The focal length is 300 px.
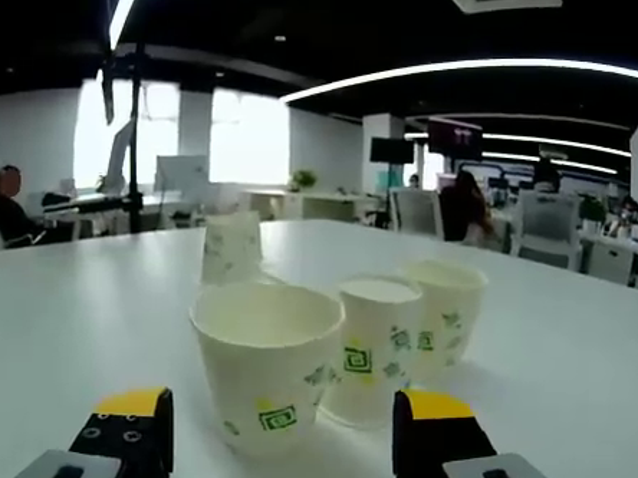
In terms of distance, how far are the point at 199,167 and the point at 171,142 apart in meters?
0.63

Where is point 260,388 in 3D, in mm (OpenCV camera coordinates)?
(-22, 60, 111)

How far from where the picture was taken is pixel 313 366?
0.12 metres

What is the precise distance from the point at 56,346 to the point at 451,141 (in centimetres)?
324.7

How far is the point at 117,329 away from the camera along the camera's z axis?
249 millimetres

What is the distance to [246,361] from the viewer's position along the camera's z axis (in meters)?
0.11

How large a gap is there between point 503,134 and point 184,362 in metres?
7.35

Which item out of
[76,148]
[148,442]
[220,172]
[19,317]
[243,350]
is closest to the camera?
[148,442]

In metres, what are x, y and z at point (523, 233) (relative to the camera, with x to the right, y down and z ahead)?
(1.464, -0.063, 1.811)

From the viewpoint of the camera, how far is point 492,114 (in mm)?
4993

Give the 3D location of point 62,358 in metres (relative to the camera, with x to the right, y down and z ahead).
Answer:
(-0.219, 0.103, 0.179)

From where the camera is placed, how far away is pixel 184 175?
175.79 inches

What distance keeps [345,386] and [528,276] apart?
1.845 feet

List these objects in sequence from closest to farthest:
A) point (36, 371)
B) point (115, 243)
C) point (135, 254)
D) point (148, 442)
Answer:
point (148, 442), point (36, 371), point (135, 254), point (115, 243)

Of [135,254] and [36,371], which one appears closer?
[36,371]

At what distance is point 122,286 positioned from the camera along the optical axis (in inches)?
14.26

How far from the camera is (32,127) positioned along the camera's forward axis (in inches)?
110.10

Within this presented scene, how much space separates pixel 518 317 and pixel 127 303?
496 mm

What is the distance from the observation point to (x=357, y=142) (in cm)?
716.0

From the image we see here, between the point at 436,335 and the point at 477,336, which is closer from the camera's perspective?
the point at 436,335

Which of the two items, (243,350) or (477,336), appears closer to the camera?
(243,350)

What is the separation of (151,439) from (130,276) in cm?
42.9

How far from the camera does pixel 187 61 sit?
3575mm
